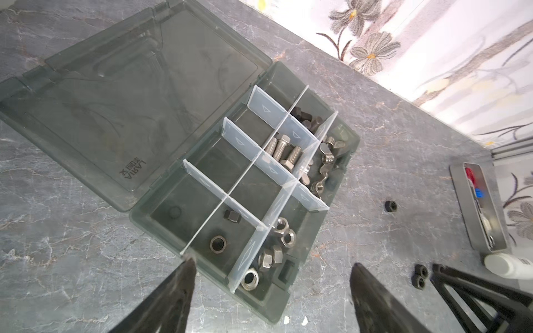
Input: Give the sideways direction in the photo in which the black hex nut @ column 232, row 215 must be moved to align with the gripper. Return JSON.
Output: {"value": "right"}
Input: Which way, right or left, must a person slide the box lid @ column 123, row 100 in this image to put it in line with the gripper? Return JSON.
Output: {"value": "right"}
Input: Quick check: if the gripper pushes 0.4 m straight ahead, do the fingertips go beyond the box lid @ column 123, row 100? Return JSON.
Output: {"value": true}
Input: Does the gripper overshoot the black hex nut @ column 232, row 215 with its fingertips when it advances 0.076 m in its pointing direction? Return JSON.
Output: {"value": false}
